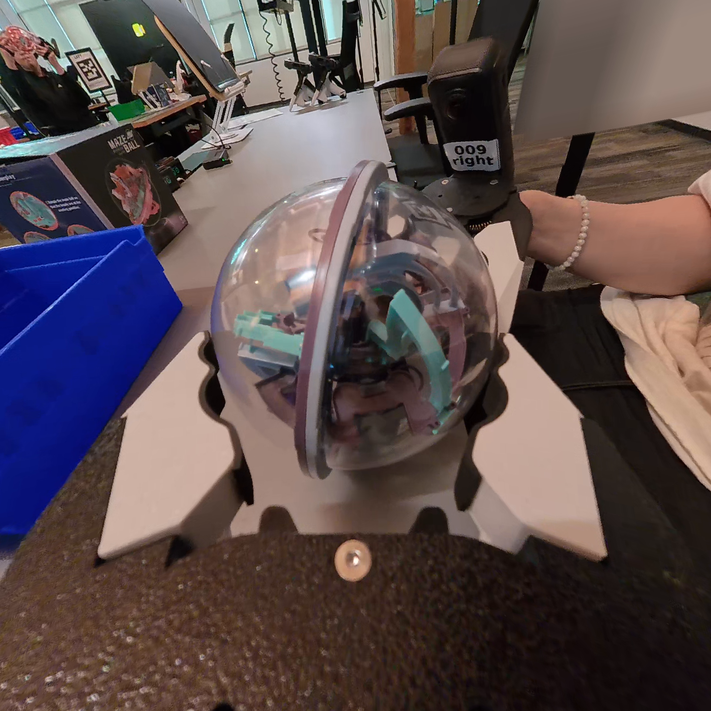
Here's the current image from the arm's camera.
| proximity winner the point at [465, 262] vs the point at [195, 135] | point at [465, 262] |
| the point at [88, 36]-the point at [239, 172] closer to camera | point at [239, 172] |
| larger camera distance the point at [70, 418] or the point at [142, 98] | point at [142, 98] |
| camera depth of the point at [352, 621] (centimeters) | 4.3 |
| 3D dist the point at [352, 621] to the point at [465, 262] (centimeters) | 12.4 |
